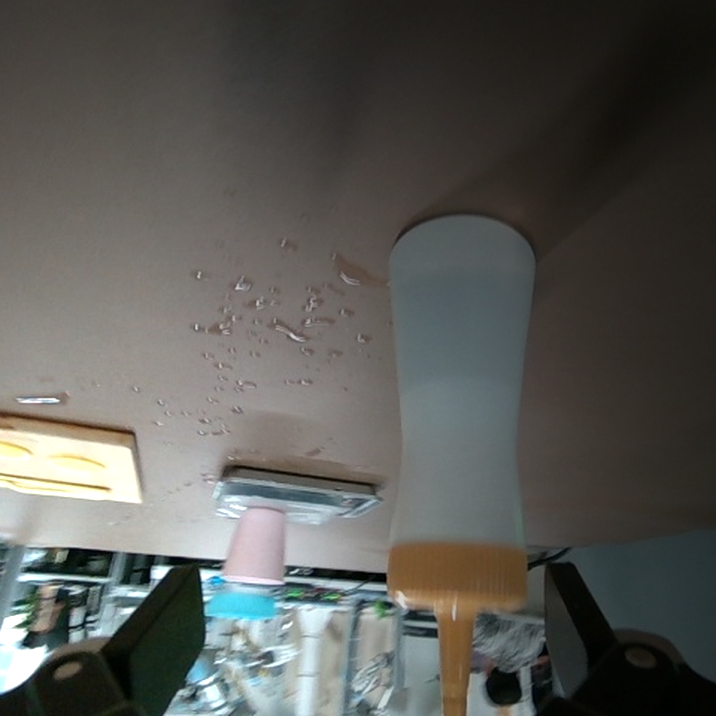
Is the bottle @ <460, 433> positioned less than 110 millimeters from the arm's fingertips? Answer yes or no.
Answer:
yes
